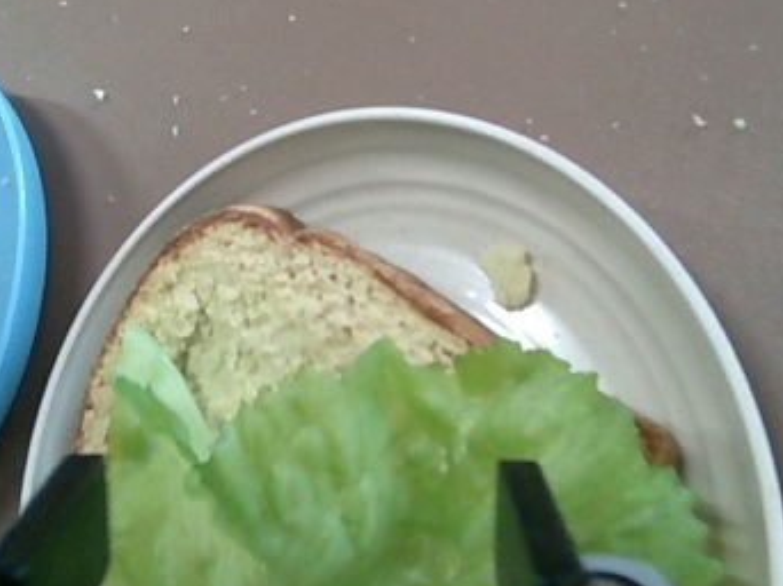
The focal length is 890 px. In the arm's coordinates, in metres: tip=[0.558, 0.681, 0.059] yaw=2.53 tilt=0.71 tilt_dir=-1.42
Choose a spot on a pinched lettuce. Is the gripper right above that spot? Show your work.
Pinched lettuce: pixel (317, 550)
Spot straight below the gripper: (311, 498)
Offset right in the image ≈ 0.000 m
Offset up in the image ≈ -0.009 m
Image right, in the arm's axes = (cos(yaw), sin(yaw)) = (cos(2.53), sin(2.53)) = (-0.819, 0.574)
Image up, in the arm's axes = (-sin(yaw), cos(yaw)) = (-0.574, -0.819)
Move = offset right × image right + offset up × image up = 0.000 × (-0.819, 0.574) + (-0.009) × (-0.574, -0.819) = (0.005, 0.007) m
New position = tip + move = (0.558, 0.681) + (0.005, 0.007) = (0.563, 0.688) m
Length of the move = √(0.005² + 0.007²) = 0.009 m
Lined up (within 0.02 m)? 0.009 < 0.02, so yes
